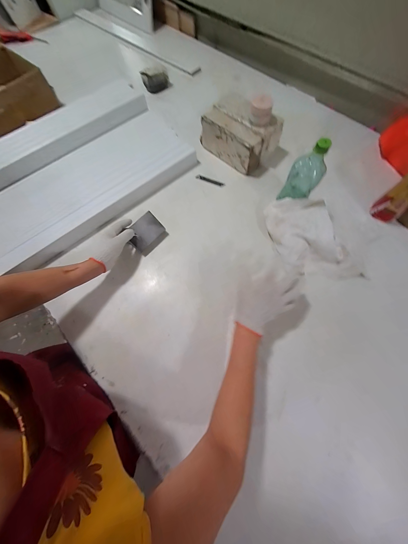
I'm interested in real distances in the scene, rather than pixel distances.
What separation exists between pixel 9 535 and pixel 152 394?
1.069 feet

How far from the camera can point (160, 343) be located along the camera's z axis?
47.0cm

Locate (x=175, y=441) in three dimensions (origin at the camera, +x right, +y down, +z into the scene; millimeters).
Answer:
(-60, 351, 405)

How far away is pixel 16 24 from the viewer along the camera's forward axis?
114.7cm

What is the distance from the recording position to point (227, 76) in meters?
0.800

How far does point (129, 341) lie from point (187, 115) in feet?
2.829

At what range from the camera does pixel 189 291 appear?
0.513m

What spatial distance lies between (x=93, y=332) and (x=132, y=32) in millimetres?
1451

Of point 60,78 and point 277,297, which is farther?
point 60,78

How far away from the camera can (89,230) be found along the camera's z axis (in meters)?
0.586

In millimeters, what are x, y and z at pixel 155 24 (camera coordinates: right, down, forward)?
(-237, -1206, 954)

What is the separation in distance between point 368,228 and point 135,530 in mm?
745

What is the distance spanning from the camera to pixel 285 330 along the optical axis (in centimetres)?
47.3

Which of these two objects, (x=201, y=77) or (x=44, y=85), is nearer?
(x=44, y=85)

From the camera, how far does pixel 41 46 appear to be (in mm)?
1002

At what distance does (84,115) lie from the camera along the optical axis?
0.640m

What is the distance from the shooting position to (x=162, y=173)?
0.615m

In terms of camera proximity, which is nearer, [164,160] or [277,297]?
[277,297]

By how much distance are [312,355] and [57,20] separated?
1.964 metres

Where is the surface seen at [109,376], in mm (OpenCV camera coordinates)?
(-220, 245, 457)

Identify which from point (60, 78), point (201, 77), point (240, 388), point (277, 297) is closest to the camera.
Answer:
point (240, 388)

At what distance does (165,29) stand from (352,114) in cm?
98.8

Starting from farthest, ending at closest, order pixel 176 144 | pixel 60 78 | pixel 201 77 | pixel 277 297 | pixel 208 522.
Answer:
pixel 60 78 → pixel 201 77 → pixel 176 144 → pixel 277 297 → pixel 208 522
